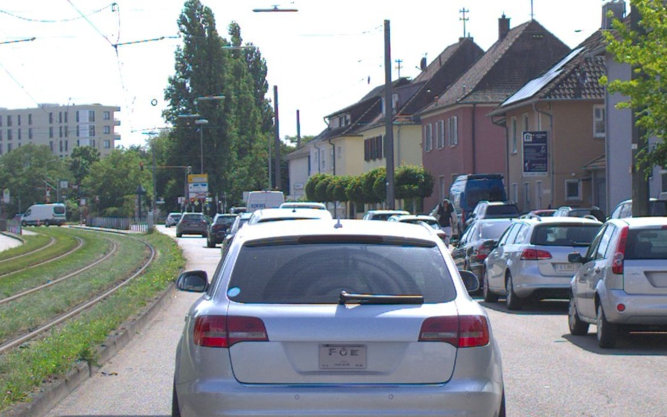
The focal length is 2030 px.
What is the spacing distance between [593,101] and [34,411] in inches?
2656

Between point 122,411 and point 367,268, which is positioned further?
point 122,411

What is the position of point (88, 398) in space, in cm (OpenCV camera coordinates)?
(-199, 154, 1653)

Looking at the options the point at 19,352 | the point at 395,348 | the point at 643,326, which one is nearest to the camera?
the point at 395,348

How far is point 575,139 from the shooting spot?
263 feet

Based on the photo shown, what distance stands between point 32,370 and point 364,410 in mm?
7335

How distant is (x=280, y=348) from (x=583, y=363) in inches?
417

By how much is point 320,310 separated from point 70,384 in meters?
6.38

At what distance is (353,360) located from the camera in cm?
1034

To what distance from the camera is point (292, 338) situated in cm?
1021

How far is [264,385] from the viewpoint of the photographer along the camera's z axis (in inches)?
402

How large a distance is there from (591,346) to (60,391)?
9.24m

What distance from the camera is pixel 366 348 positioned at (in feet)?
33.5

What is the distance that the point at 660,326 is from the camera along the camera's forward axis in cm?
2295

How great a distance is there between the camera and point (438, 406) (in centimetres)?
1013

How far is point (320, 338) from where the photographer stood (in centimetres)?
1017

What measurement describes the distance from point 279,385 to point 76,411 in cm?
555

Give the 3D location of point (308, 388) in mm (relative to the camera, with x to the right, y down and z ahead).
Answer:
(-126, 896, 10161)

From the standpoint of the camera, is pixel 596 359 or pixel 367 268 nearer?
pixel 367 268

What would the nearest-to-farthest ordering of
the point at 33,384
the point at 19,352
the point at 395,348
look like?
the point at 395,348 < the point at 33,384 < the point at 19,352

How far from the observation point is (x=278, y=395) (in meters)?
10.2

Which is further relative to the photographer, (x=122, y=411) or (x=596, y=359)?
(x=596, y=359)

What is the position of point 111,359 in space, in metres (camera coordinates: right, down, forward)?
(-2.07, 1.39, 18.86)
